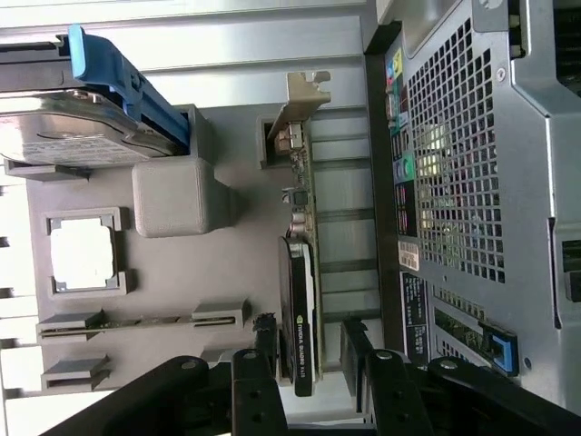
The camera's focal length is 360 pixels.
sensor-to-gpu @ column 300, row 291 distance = 199 millimeters.
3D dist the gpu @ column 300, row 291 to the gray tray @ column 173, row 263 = 118 millimeters.
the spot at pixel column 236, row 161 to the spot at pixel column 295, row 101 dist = 124 millimeters.
